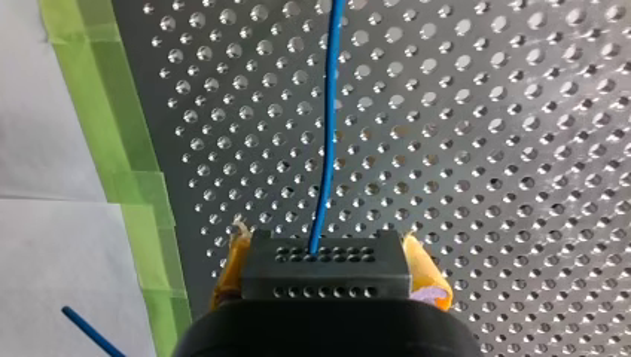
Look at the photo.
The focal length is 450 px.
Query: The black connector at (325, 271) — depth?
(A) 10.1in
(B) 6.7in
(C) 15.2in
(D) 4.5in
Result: D
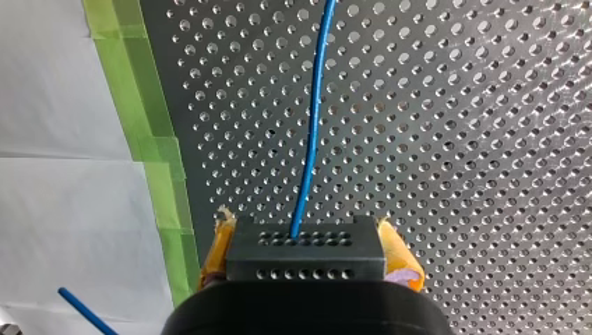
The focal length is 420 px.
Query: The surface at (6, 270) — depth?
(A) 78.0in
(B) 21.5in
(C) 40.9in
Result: B
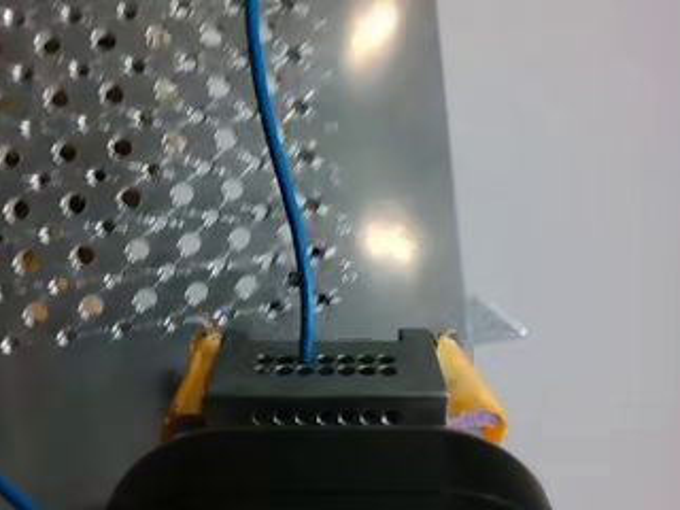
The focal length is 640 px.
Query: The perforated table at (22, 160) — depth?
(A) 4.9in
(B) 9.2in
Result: B
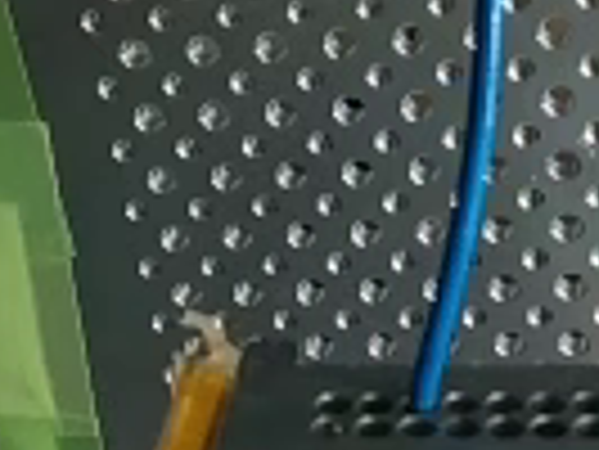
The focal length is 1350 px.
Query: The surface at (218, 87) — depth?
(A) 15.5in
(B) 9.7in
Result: A
